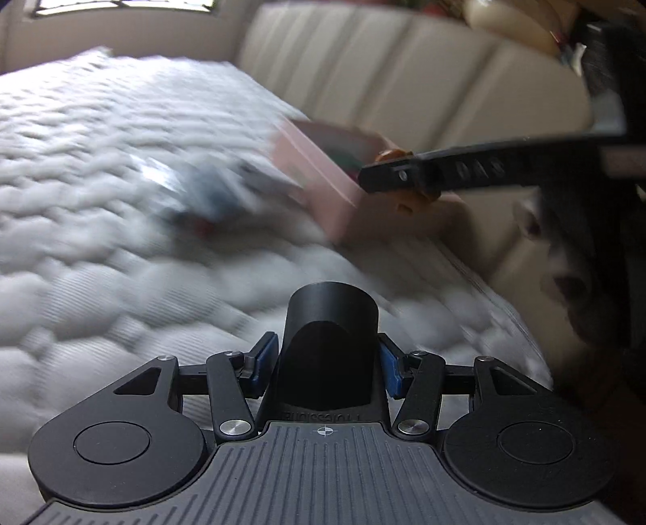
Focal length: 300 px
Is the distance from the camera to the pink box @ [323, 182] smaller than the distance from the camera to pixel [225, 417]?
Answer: no
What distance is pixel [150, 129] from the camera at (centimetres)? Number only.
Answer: 37.8
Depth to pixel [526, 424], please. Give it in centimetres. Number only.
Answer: 5.2
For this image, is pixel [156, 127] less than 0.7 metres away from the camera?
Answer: yes
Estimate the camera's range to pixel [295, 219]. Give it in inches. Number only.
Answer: 12.8
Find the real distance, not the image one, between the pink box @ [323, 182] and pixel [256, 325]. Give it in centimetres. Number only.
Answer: 18.1
